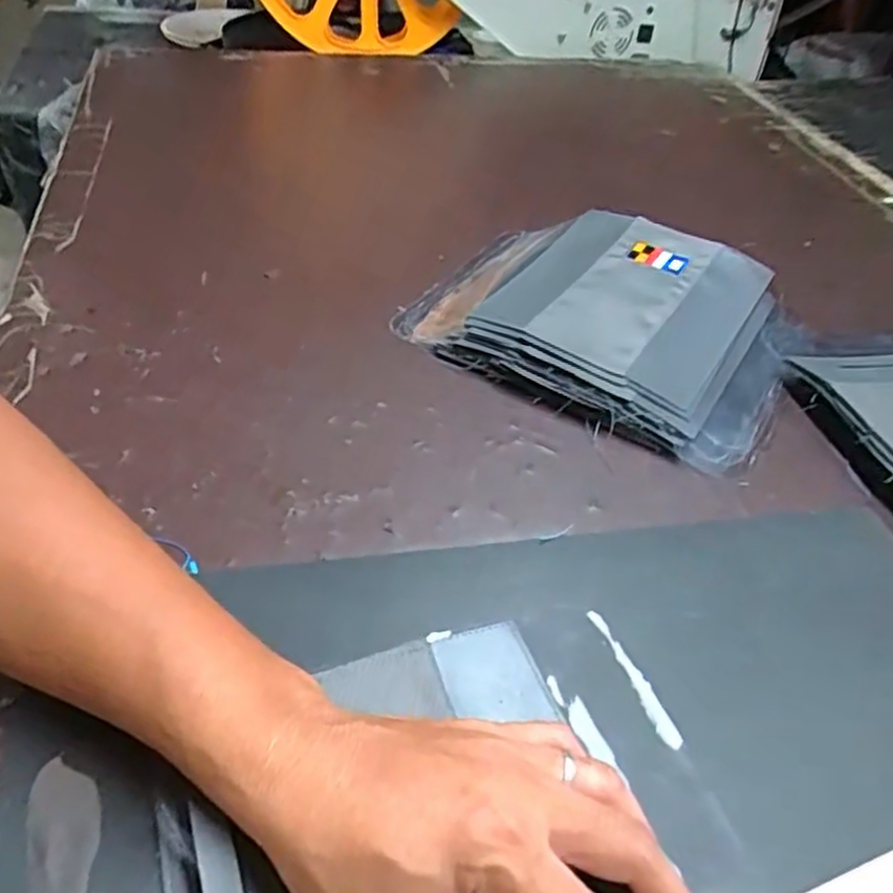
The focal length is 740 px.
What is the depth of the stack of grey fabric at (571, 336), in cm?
58.4
